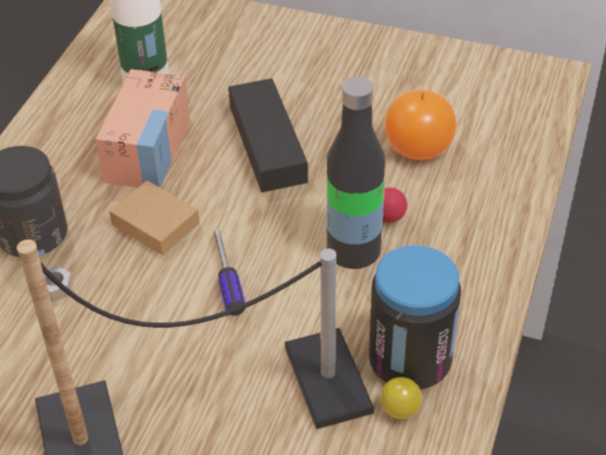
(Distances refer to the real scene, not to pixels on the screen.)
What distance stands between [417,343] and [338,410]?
10.3 centimetres

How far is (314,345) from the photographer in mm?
1151

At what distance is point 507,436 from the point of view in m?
1.914

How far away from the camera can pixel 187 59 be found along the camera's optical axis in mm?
1501

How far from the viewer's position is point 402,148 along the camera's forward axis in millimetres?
1324

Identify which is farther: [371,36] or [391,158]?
[371,36]

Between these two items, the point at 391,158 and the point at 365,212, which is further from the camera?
the point at 391,158

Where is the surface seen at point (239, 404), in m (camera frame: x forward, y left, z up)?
(1.121, 0.063, -0.174)

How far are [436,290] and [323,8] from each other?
753mm

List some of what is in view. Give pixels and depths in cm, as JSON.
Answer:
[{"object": "jar", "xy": [414, 315], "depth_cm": 104.4}, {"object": "ball", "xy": [401, 398], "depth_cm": 107.9}, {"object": "screwdriver", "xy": [228, 280], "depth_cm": 120.5}]

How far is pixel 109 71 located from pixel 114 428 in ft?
1.865

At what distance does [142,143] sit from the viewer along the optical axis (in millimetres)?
1282

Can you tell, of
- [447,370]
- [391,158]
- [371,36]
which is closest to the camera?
[447,370]

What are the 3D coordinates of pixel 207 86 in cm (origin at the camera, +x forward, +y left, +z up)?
(146.1, 12.2, 18.1)

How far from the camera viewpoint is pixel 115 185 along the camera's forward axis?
1338 mm

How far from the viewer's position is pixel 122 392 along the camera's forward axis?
113.2cm

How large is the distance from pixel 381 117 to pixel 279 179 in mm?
178

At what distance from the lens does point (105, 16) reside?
5.150 ft
